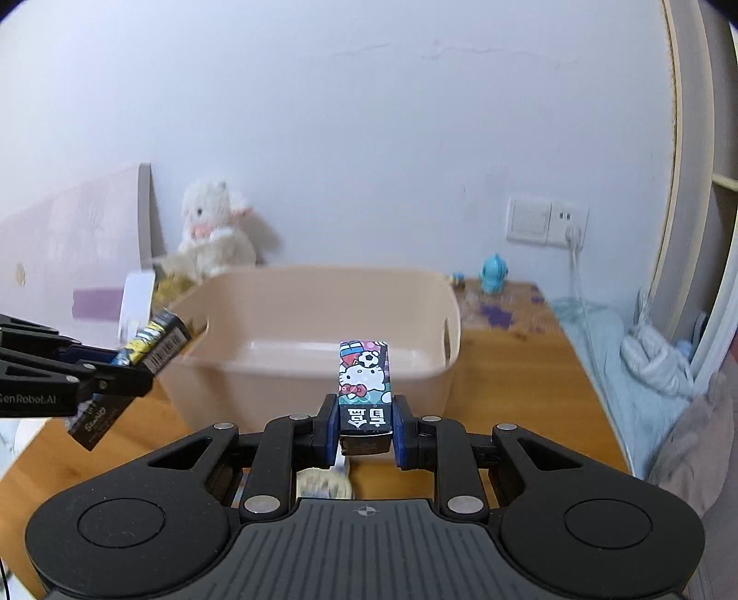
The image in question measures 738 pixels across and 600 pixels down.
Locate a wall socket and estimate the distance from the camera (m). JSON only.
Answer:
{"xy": [547, 222], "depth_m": 0.588}

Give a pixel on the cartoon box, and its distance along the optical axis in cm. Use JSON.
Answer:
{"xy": [157, 344], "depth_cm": 19.0}

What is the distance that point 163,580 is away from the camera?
0.033 m

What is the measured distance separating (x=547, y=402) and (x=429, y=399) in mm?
208

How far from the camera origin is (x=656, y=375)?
0.436 m

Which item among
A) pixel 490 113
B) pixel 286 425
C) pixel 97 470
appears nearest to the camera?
pixel 286 425

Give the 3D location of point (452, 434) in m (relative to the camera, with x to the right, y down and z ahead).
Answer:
(0.023, 0.030, 0.089)

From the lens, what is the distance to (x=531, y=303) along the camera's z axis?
578 mm

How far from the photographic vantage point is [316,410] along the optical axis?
25.7 centimetres

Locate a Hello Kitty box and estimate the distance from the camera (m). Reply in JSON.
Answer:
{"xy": [365, 376], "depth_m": 0.142}

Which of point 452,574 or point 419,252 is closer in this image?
point 452,574

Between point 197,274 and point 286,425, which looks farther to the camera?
point 197,274

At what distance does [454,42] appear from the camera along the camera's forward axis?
44.5 centimetres

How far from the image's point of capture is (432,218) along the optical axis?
0.629 meters

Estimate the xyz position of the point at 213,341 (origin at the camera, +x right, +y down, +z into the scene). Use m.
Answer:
(-0.199, 0.022, 0.412)

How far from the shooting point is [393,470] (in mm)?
302

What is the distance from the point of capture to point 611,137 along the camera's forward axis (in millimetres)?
473

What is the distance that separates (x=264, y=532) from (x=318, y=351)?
414 mm

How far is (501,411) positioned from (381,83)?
1.852 feet

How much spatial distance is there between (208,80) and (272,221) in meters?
0.354
